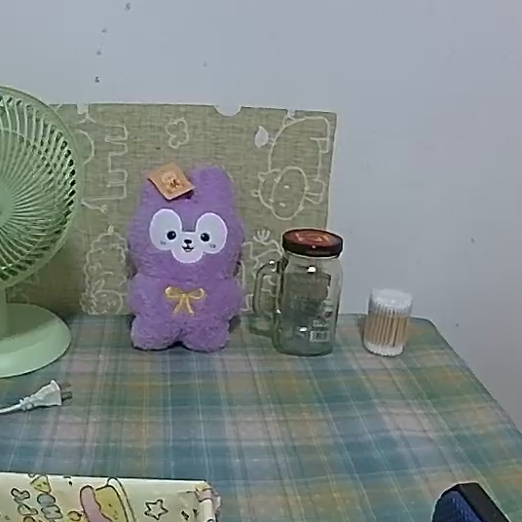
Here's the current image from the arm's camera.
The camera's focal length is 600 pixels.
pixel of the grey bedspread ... Not in this picture
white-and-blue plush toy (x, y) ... Not found
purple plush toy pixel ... (183, 269)
